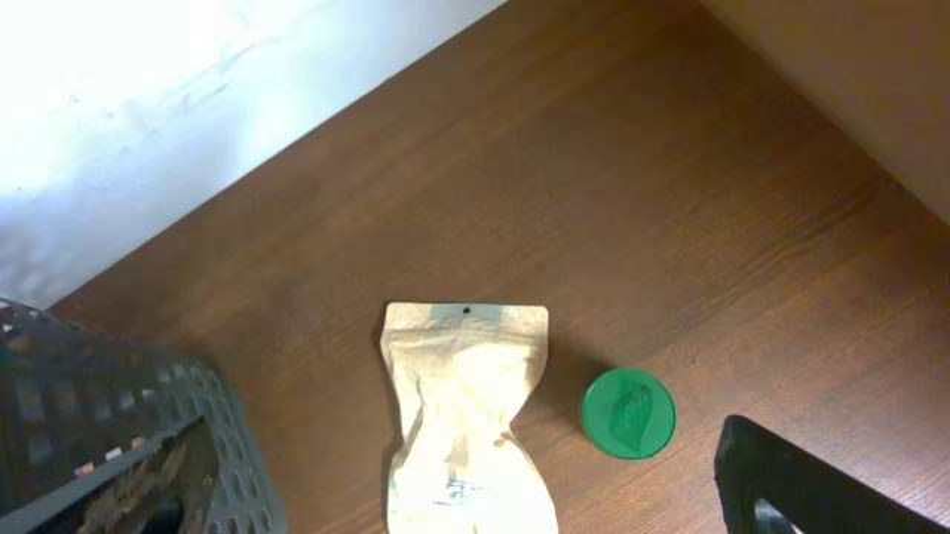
- How far forward until the jaws are level with the green-lidded jar seen at column 628, row 413 (m)? Digits only.
= 0.201
- lateral offset of the white pouch seen at column 468, row 430 from the gripper fingers (m)? Digits only. Use signs: + is right.
= -0.004
- Is the green-lidded jar seen at column 628, row 413 leftward or rightward of the gripper?
= right
